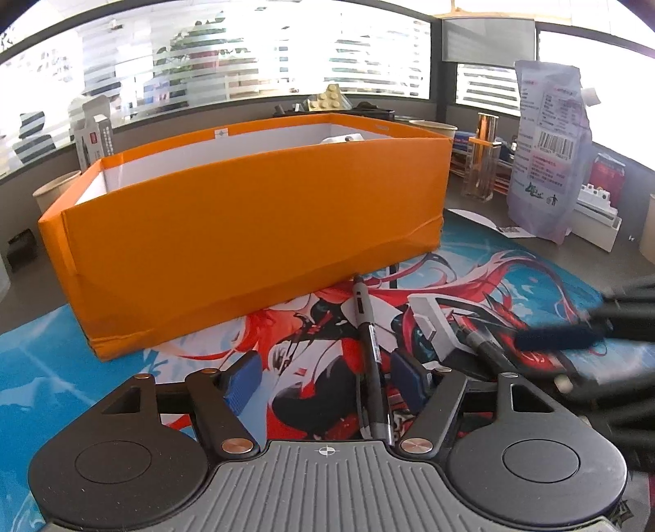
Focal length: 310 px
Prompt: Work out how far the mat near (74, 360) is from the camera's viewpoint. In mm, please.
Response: 156 millimeters from the camera.

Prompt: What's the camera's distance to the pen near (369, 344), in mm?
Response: Approximately 164 millimeters.

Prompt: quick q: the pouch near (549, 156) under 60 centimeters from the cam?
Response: Yes.

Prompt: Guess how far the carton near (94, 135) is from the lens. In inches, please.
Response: 10.9 inches or so.

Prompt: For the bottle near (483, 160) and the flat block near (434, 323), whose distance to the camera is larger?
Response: The bottle, I'd say.

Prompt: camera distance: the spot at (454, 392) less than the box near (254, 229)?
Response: Yes.

